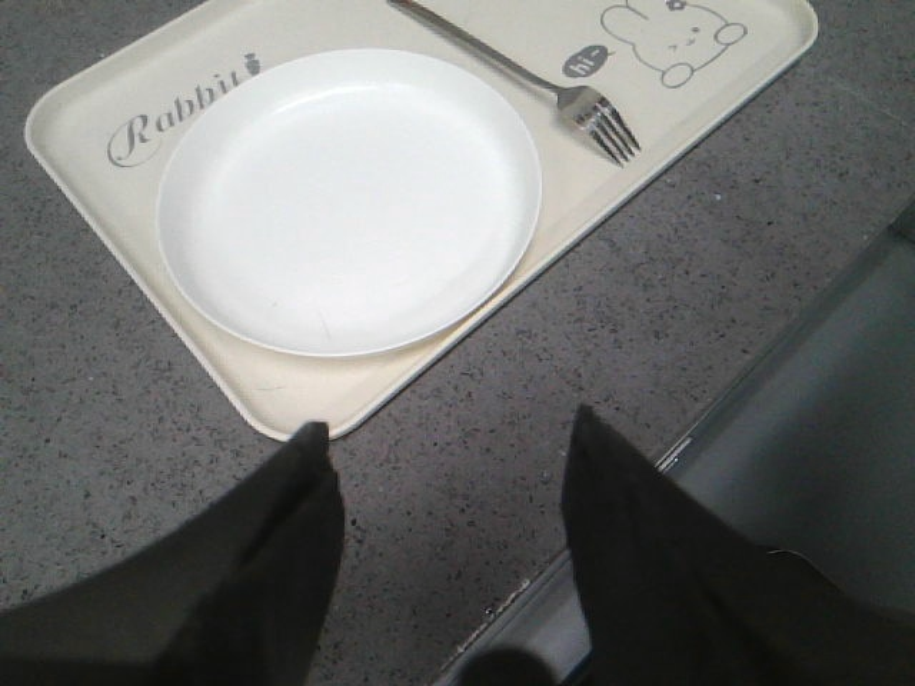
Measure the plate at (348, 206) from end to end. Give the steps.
Real size ≈ 18.3 cm
Opposite edges: (157, 202), (539, 202)
Size in the image = 539 − 157 = 382 px
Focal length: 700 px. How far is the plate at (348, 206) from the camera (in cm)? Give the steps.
Distance from the camera = focal length × real size ÷ size in the image = 700 × 18.3 ÷ 382 = 33.5 cm
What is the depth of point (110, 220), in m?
0.355
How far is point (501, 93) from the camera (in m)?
0.386
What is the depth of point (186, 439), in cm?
30.0
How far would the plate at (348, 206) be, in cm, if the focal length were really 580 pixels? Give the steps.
Distance from the camera = focal length × real size ÷ size in the image = 580 × 18.3 ÷ 382 = 27.8 cm
